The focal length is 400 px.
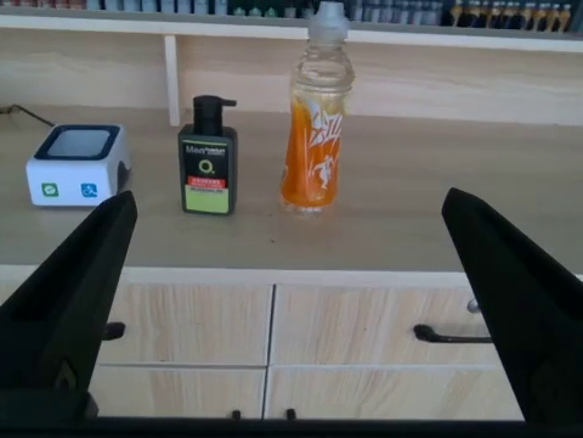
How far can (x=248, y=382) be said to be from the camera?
0.48 m

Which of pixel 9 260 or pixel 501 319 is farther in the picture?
pixel 9 260

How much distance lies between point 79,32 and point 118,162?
1.125 ft

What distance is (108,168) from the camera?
44.4 centimetres

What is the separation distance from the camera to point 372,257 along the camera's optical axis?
416mm

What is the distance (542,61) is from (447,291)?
1.886ft

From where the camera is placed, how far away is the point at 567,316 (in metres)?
0.08

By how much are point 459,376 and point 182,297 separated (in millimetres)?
354

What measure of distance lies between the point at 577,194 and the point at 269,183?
43.3cm

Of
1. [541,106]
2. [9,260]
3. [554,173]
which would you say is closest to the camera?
[9,260]

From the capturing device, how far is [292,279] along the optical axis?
0.39 m

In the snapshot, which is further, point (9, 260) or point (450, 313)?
point (450, 313)

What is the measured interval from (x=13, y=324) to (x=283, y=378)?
45.2 centimetres

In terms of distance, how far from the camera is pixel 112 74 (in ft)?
2.30

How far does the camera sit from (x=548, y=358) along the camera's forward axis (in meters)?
0.08

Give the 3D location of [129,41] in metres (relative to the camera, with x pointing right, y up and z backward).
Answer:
(-0.281, 0.307, -0.671)

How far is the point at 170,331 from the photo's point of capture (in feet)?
1.38

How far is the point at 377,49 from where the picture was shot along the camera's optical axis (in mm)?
719

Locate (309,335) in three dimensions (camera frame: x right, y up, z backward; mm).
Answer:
(19, -127, -437)

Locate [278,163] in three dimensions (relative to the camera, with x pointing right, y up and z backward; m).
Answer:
(-0.018, 0.079, -0.571)

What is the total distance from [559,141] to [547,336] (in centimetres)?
80.9

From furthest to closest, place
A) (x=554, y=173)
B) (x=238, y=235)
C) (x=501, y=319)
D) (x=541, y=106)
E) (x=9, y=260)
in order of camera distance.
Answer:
(x=541, y=106) → (x=554, y=173) → (x=238, y=235) → (x=9, y=260) → (x=501, y=319)

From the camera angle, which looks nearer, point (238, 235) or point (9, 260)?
point (9, 260)
